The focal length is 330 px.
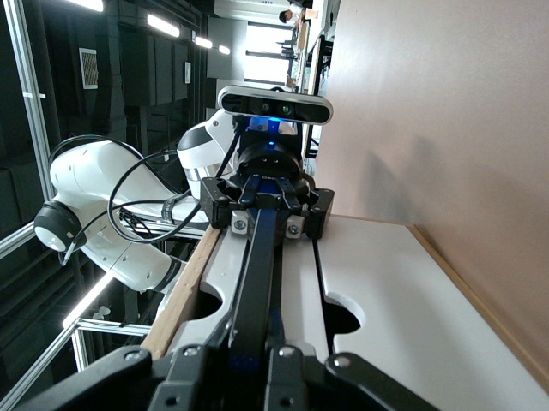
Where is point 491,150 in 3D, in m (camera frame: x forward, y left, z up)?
(0.238, -0.156, 0.041)

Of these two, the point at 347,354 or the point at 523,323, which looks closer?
the point at 347,354

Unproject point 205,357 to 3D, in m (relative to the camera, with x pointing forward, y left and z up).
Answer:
(0.114, 0.025, -0.052)

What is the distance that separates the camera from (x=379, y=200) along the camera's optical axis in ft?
1.59

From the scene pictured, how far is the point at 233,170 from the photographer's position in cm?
38.0

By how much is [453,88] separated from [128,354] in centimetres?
33.0

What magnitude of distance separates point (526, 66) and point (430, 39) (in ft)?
0.60

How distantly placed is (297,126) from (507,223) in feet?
0.71

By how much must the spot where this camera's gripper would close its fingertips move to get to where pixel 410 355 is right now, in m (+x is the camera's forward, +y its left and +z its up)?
(0.007, -0.080, -0.018)

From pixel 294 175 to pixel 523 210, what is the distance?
0.20 m

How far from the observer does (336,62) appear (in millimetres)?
1110

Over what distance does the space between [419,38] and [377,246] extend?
0.903ft

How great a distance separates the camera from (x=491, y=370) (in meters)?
0.17

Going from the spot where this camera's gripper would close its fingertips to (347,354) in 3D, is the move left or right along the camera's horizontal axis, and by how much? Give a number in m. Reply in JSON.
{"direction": "right", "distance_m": 0.035}

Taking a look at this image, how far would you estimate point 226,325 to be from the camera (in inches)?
5.50

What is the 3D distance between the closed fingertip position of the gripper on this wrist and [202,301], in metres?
0.06

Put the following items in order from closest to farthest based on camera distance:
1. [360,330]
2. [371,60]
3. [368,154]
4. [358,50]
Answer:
[360,330] < [368,154] < [371,60] < [358,50]

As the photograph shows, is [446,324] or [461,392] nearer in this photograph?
[461,392]

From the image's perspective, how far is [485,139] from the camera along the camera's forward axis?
24.8 cm

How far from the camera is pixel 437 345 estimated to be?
180 mm

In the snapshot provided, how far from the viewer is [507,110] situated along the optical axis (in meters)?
0.23

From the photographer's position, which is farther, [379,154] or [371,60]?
[371,60]

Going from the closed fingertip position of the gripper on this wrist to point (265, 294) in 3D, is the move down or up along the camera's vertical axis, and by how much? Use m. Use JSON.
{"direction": "up", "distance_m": 0.019}

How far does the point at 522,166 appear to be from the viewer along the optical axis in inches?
8.13

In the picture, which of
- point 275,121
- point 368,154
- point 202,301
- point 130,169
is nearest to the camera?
point 202,301

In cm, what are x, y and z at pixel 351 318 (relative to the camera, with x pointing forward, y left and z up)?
(20.8, -4.7, -7.0)

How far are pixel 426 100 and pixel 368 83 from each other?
0.30 meters
